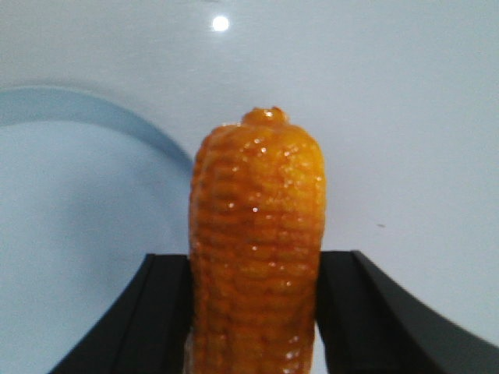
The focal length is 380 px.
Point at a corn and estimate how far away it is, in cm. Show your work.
Position in the image: (259, 182)
Endpoints: (189, 239), (320, 243)
Size in pixels = sqrt((320 - 189)^2 + (243 - 239)^2) = 131 px
Actual size ≈ 3.6 cm
Distance from the camera = focal length * actual size / size in pixels = 380 * 3.6 / 131 = 10.4 cm
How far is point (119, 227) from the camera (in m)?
0.201
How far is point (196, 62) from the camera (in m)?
0.216
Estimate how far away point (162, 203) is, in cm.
20.3
